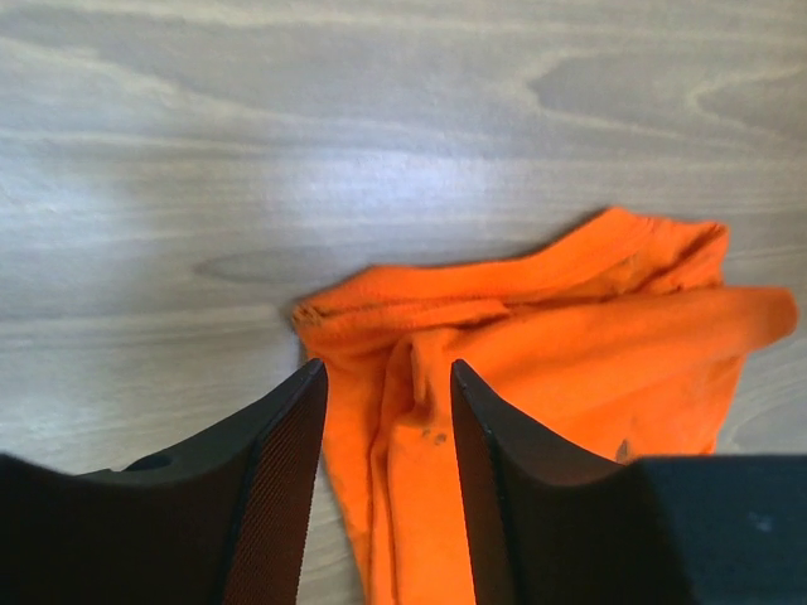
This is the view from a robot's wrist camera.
the orange cloth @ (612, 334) from gripper fingertips: 11.2 cm
